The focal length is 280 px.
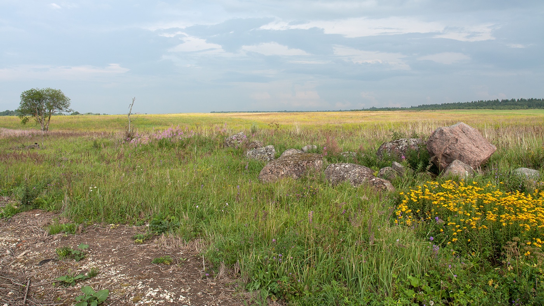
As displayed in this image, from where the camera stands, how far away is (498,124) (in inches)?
964

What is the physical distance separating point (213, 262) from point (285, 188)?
2.17m

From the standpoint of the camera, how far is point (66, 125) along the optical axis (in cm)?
3906

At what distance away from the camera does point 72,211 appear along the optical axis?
15.4ft

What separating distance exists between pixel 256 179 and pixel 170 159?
3571 mm

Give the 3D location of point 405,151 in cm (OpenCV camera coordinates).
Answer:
(360, -4, 751)

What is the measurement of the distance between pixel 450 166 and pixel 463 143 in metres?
0.91

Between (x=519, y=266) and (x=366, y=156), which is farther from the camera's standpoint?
(x=366, y=156)

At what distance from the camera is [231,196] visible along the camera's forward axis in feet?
16.8

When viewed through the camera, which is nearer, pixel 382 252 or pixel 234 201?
pixel 382 252

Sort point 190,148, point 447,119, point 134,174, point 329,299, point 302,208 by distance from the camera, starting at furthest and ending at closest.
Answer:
point 447,119
point 190,148
point 134,174
point 302,208
point 329,299

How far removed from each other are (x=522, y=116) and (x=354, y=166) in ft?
174

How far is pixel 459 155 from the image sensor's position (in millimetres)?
6484

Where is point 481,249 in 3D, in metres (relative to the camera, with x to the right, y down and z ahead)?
(2.49, 1.15, 3.30)

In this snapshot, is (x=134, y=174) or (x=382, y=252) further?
(x=134, y=174)

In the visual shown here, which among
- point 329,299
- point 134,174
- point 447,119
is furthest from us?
point 447,119

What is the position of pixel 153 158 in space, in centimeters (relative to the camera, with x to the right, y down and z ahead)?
(-380, 17, 890)

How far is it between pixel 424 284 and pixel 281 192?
272 centimetres

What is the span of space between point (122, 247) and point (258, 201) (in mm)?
2124

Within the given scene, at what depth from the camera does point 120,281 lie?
120 inches

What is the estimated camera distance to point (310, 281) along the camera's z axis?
2.87m

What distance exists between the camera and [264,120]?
5516 cm

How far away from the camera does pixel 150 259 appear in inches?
138
